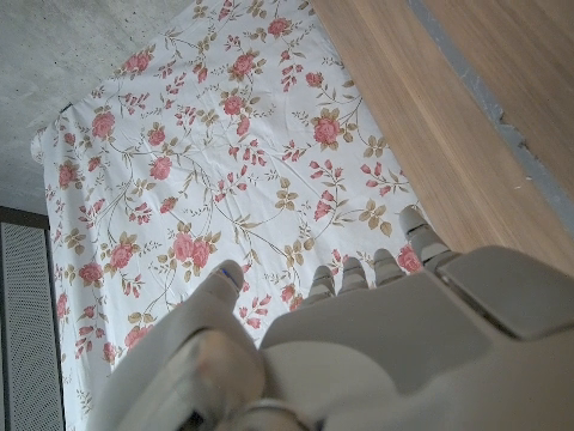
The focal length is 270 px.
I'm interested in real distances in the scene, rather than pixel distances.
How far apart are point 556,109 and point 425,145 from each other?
0.195 metres

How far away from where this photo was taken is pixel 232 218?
22.68 inches

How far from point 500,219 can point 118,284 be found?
697mm

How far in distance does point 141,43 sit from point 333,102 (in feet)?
2.486

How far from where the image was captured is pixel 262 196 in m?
0.570

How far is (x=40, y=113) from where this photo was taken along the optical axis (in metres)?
0.982

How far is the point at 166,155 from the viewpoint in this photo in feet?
2.221

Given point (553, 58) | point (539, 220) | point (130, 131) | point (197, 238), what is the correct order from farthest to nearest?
point (130, 131) > point (197, 238) > point (539, 220) > point (553, 58)

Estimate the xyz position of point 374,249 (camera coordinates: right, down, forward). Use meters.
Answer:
(0.158, 0.057, 0.480)

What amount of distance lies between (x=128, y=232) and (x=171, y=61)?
1.497ft

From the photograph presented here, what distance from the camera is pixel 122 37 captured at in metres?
0.882

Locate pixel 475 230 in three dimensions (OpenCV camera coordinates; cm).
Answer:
(23.1, 1.7, 32.8)

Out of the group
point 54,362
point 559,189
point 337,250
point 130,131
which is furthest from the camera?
point 54,362

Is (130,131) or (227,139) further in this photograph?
(130,131)

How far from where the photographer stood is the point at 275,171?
0.576 metres

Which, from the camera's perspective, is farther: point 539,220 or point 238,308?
point 238,308

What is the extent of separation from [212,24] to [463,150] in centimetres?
73.5

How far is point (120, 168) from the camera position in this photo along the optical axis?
0.709 metres

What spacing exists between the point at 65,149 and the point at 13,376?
36.77 inches

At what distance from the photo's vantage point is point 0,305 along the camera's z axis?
1.127m

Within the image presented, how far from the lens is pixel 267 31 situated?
67.8 centimetres

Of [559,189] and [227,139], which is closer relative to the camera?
[559,189]

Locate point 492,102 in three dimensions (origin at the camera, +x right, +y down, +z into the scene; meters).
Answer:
(0.165, -0.084, 0.217)
